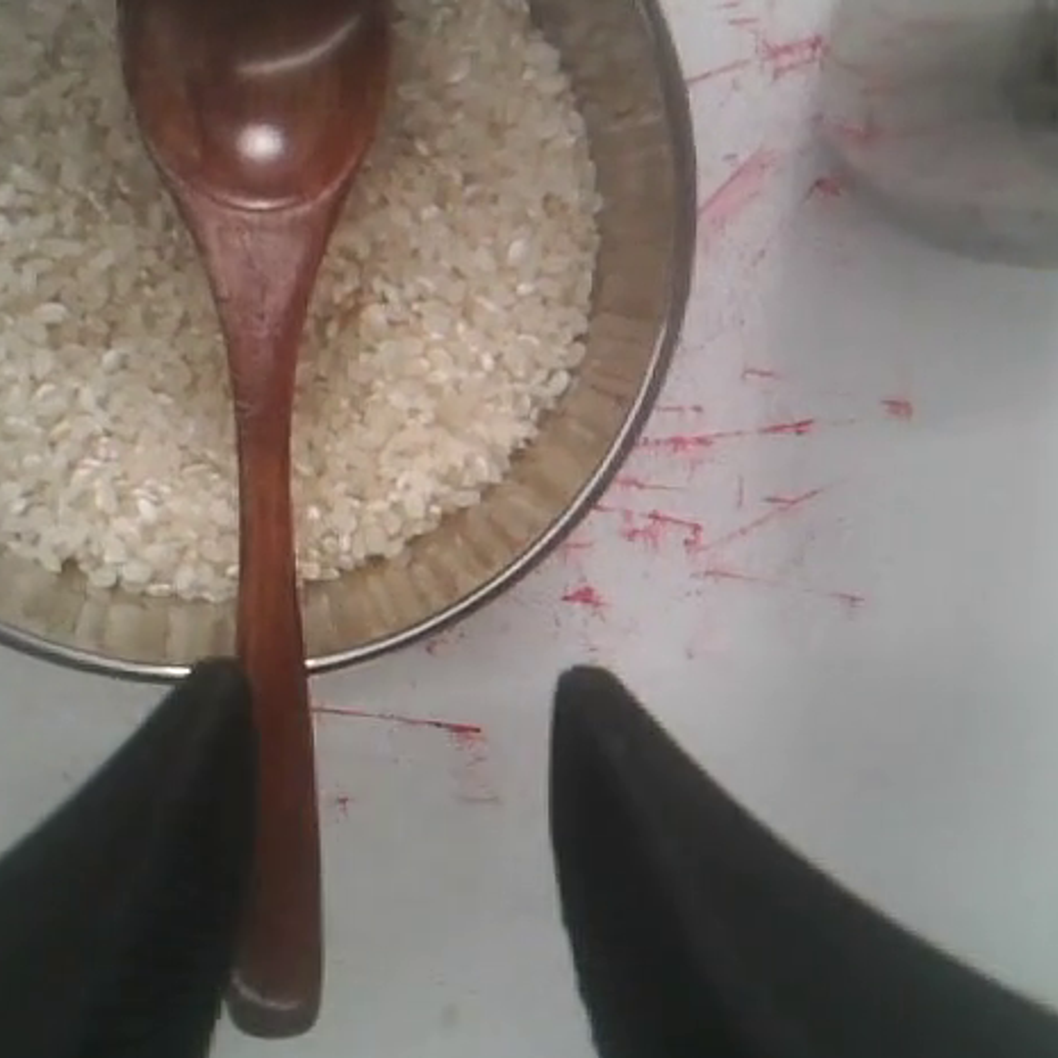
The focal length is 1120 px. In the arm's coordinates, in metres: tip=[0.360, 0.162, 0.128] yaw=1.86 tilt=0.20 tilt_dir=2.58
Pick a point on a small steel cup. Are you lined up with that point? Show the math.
Small steel cup: pixel (977, 139)
Spot straight below the gripper: (330, 578)
Error right in the image ≈ 0.105 m
Error up in the image ≈ 0.075 m
Image right, in the arm's axes = (cos(yaw), sin(yaw)) = (cos(1.86), sin(1.86)) = (-0.285, 0.958)
Image up, in the arm's axes = (-sin(yaw), cos(yaw)) = (-0.958, -0.285)
Move = error right · image right + error up · image up = 0.105 · (-0.285, 0.958) + 0.075 · (-0.958, -0.285) = (-0.102, 0.079) m
Goal = tip + move = (0.360, 0.162) + (-0.102, 0.079) = (0.258, 0.241) m
Distance to move = √((-0.102)² + 0.079²) = 0.129 m
Lined up (within 0.02 m)? 0.129 ≥ 0.02, so no
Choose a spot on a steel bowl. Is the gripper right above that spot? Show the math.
Steel bowl: pixel (583, 433)
Spot straight below the gripper: (330, 578)
Error right in the image ≈ 0.041 m
Error up in the image ≈ 0.028 m
Image right, in the arm's axes = (cos(yaw), sin(yaw)) = (cos(1.86), sin(1.86)) = (-0.285, 0.958)
Image up, in the arm's axes = (-sin(yaw), cos(yaw)) = (-0.958, -0.285)
Move = error right · image right + error up · image up = 0.041 · (-0.285, 0.958) + 0.028 · (-0.958, -0.285) = (-0.039, 0.031) m
Goal = tip + move = (0.360, 0.162) + (-0.039, 0.031) = (0.321, 0.193) m
Distance to move = √((-0.039)² + 0.031²) = 0.050 m
Lined up (within 0.02 m)? 0.050 ≥ 0.02, so no
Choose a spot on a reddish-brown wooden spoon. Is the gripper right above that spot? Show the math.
Reddish-brown wooden spoon: pixel (267, 453)
Spot straight below the gripper: (330, 578)
Error right in the image ≈ -0.011 m
Error up in the image ≈ 0.025 m
Image right, in the arm's axes = (cos(yaw), sin(yaw)) = (cos(1.86), sin(1.86)) = (-0.285, 0.958)
Image up, in the arm's axes = (-sin(yaw), cos(yaw)) = (-0.958, -0.285)
Move = error right · image right + error up · image up = -0.011 · (-0.285, 0.958) + 0.025 · (-0.958, -0.285) = (-0.021, -0.018) m
Goal = tip + move = (0.360, 0.162) + (-0.021, -0.018) = (0.339, 0.144) m
Distance to move = √((-0.021)² + (-0.018)²) = 0.028 m
Lined up (within 0.02 m)? 0.028 ≥ 0.02, so no
